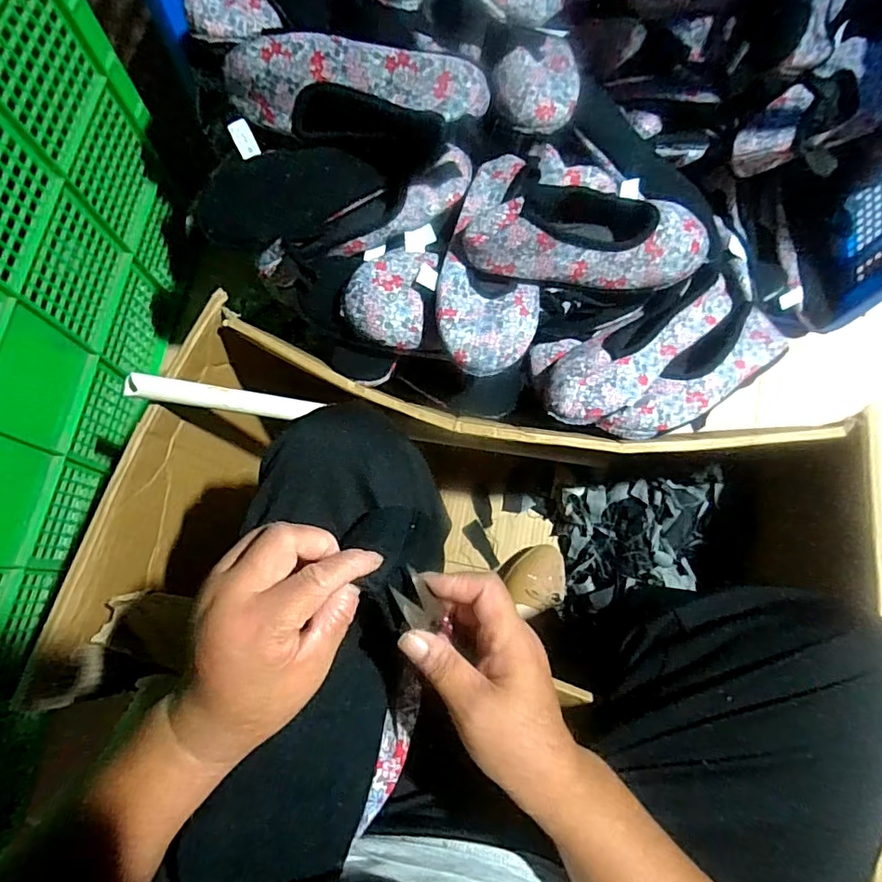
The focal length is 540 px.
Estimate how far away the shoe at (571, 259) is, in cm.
54.7
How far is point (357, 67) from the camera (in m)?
0.509
